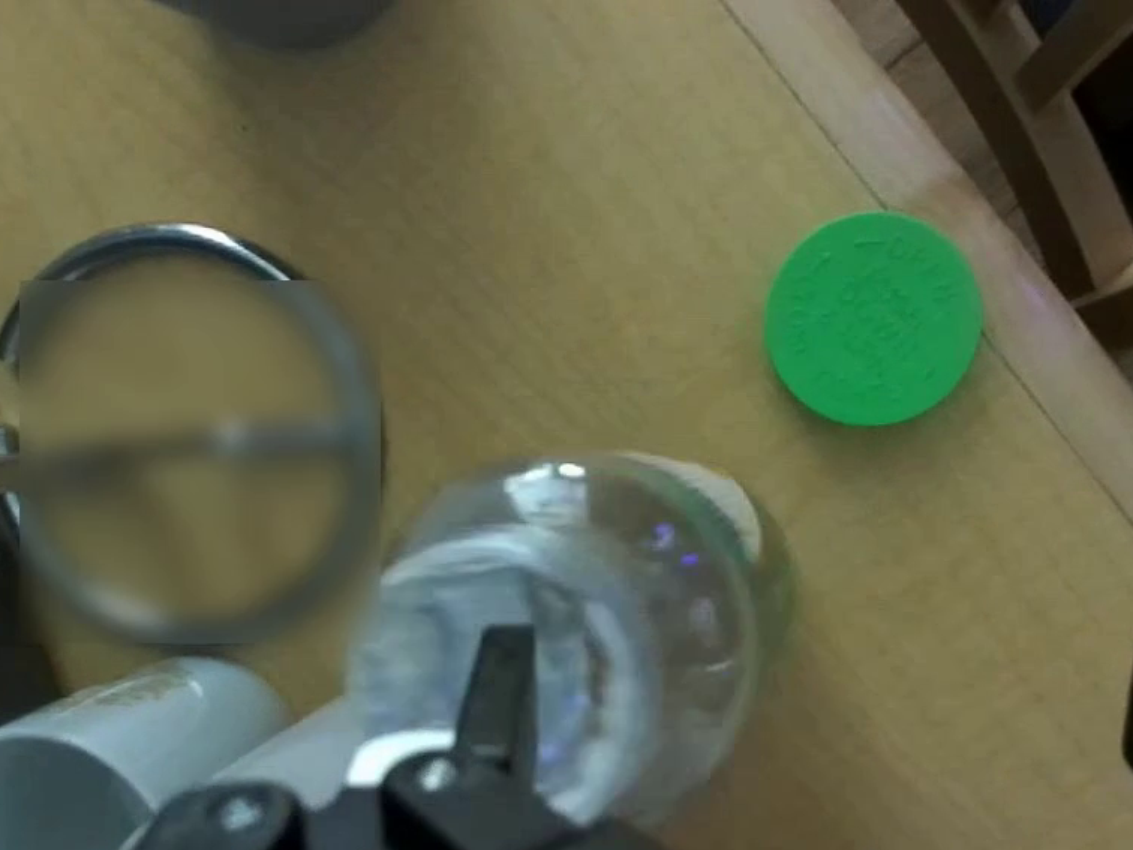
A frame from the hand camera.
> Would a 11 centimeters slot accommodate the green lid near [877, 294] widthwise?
Yes
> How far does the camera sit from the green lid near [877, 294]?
11.9 inches
